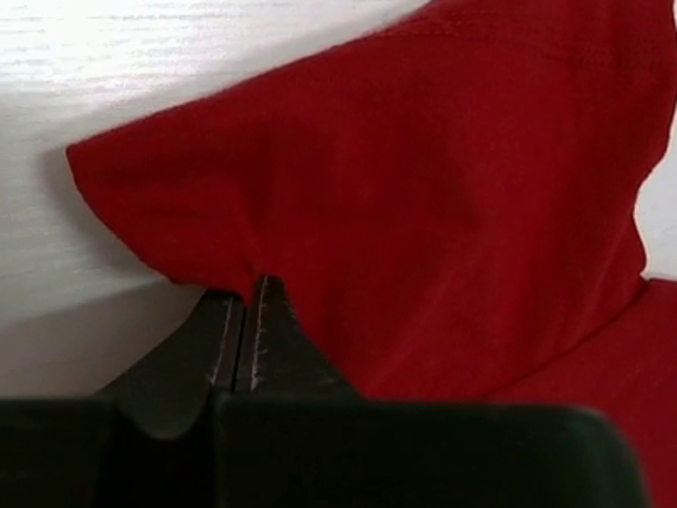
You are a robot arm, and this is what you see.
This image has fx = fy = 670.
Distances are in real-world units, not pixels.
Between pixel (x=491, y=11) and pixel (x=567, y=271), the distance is 82 millimeters.
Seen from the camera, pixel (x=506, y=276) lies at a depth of 196 millimeters.
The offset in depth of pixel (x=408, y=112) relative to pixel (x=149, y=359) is 70 millimeters.
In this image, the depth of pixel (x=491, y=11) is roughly 174 millimeters.
